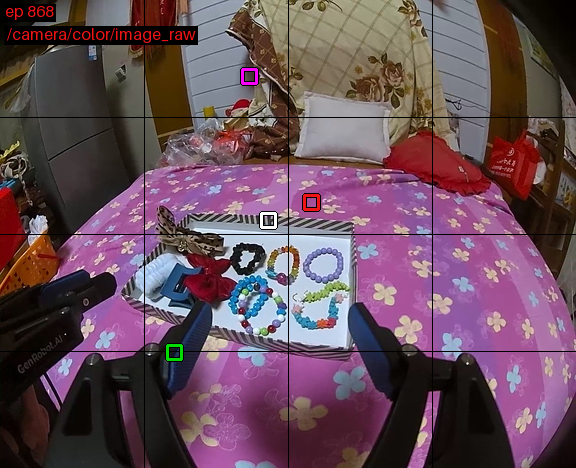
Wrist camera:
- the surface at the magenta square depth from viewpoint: 92 centimeters.
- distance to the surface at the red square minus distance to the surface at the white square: 9 centimeters.
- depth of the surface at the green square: 7 centimeters.
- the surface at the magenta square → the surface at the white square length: 102 centimeters.
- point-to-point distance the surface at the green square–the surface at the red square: 45 centimeters.
